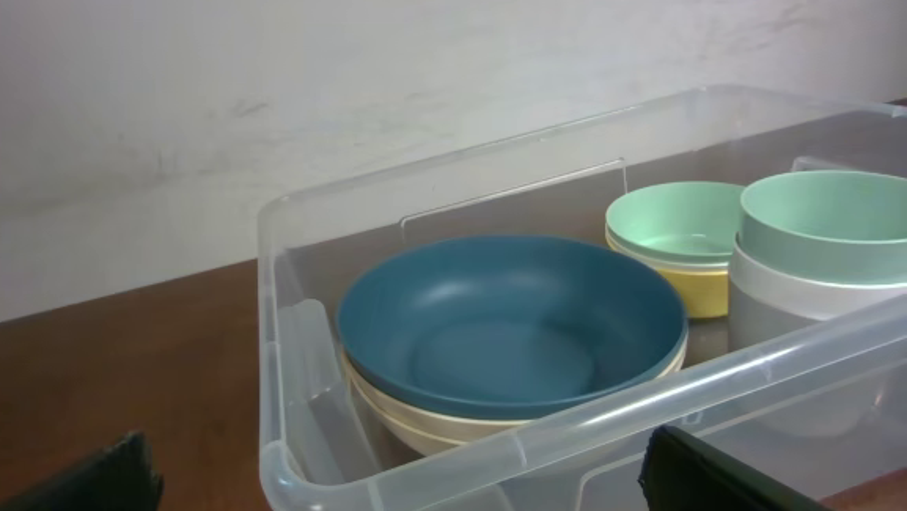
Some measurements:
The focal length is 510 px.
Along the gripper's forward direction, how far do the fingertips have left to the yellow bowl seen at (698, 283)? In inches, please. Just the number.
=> 9.0
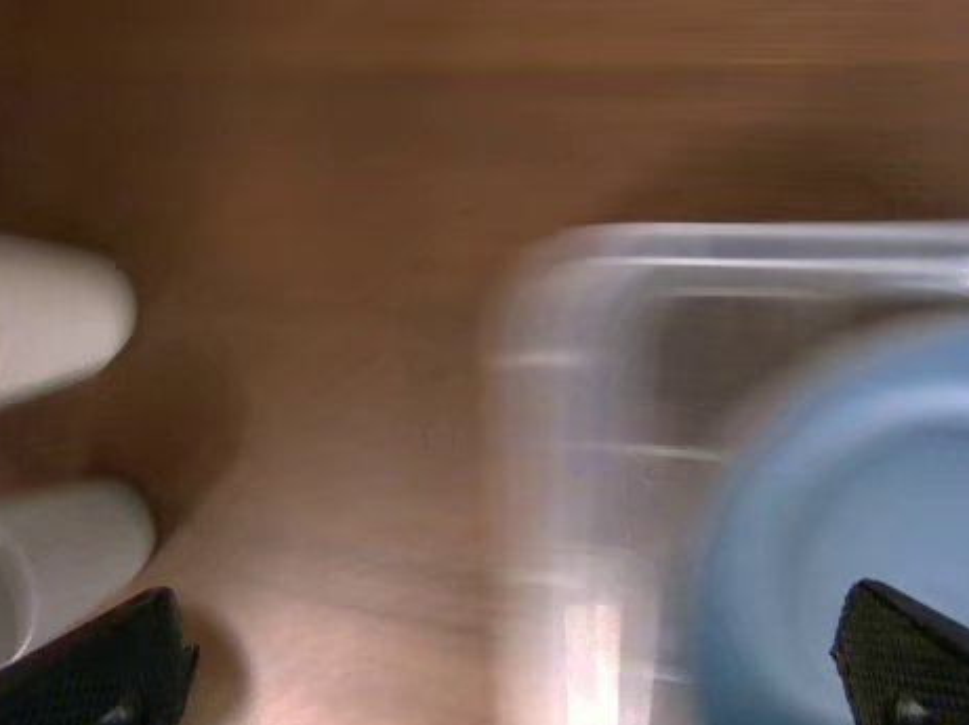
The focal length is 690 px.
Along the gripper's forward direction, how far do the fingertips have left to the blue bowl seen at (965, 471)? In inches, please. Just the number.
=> 5.4
